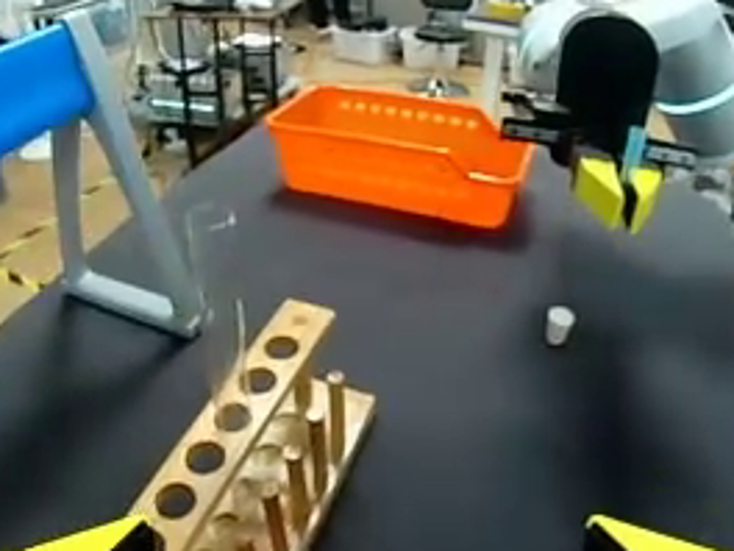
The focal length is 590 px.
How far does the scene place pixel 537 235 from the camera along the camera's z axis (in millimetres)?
628

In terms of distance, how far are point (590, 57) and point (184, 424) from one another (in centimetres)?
38.2

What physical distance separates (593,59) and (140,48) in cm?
424.7

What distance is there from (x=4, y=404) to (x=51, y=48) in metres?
0.283

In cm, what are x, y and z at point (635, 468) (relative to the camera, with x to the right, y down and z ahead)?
(19.3, 13.7, 37.7)

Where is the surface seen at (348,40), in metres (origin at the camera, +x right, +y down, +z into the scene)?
(-0.121, -1.599, 3.794)

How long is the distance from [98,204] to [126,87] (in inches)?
66.51

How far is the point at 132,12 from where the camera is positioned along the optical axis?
13.304 ft

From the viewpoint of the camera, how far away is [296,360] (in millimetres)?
347

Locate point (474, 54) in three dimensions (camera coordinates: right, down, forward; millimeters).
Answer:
(731, -1525, 3822)

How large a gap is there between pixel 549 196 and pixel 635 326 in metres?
0.247

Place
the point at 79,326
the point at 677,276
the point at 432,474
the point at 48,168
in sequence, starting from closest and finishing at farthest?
1. the point at 432,474
2. the point at 79,326
3. the point at 677,276
4. the point at 48,168

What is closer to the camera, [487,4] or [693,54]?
[693,54]

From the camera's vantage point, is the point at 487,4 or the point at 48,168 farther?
the point at 48,168

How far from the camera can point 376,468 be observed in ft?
1.258

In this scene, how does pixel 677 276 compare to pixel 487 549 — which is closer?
pixel 487 549

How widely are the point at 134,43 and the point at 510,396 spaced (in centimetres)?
428.7

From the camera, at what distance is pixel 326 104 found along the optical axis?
754 millimetres

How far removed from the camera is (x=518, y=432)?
0.409m

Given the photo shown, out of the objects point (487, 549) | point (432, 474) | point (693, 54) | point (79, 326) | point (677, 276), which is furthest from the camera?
point (677, 276)

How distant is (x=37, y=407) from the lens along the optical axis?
1.356 feet

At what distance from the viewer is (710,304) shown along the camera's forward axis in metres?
0.536

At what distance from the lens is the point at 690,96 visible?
1.510ft
